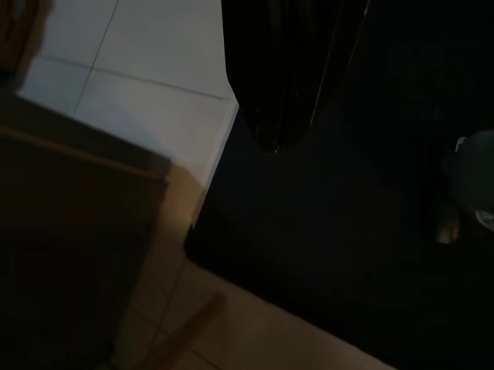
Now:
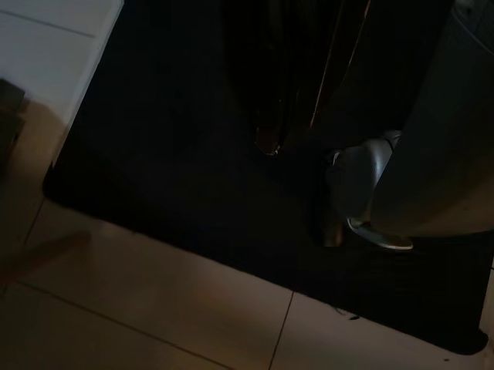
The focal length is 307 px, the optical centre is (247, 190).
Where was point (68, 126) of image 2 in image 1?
[205, 189]
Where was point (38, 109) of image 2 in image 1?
[180, 172]
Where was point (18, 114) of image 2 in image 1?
[165, 176]
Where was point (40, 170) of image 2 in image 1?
[182, 230]
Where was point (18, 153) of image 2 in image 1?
[163, 212]
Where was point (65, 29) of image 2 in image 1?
[203, 92]
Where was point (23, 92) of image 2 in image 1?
[169, 159]
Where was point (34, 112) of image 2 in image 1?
[176, 174]
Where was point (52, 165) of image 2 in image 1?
[192, 226]
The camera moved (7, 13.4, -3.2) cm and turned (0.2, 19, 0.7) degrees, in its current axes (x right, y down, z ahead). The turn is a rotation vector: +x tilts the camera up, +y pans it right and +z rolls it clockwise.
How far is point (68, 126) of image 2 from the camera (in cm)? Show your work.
In image 1: (205, 189)
Lens distortion: small
With the camera's turn undone = (205, 189) rotated by (-0.2, -19, -0.7) degrees = (92, 191)
Disparity in y = 191 - 126 = 65 px
Pixels from centre = 191 - 190 = 1 px
Depth = (focal length · move down - pixels from centre · move ahead) / disparity = (307 · 13.4 - 1 · (-3.2)) / 65 = (4113.8 - (-3.2)) / 65 = 4117 / 65 = 63.3 cm
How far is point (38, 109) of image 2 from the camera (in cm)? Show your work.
In image 1: (180, 172)
Lens distortion: small
With the camera's turn undone = (180, 172) rotated by (-0.2, -19, -0.7) degrees = (60, 172)
Disparity in y = 172 - 109 = 63 px
Pixels from centre = 172 - 190 = -18 px
Depth = (focal length · move down - pixels from centre · move ahead) / disparity = (307 · 13.4 - (-18) · (-3.2)) / 63 = (4113.8 - 57.6) / 63 = 4056.2 / 63 = 64.4 cm
